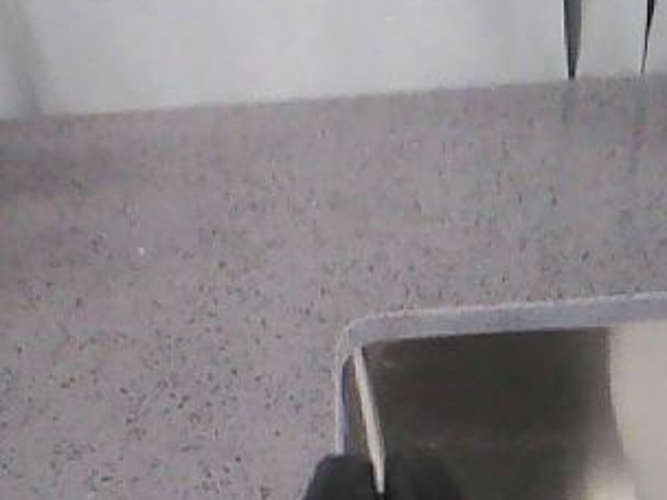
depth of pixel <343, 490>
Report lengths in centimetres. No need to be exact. 10 cm
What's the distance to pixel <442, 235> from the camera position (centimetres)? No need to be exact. 48 cm
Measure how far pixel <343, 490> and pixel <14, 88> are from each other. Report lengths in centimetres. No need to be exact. 52 cm
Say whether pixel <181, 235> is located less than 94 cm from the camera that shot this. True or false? true
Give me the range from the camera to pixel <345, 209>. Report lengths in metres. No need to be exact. 0.50 m
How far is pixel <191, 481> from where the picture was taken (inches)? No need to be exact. 15 in
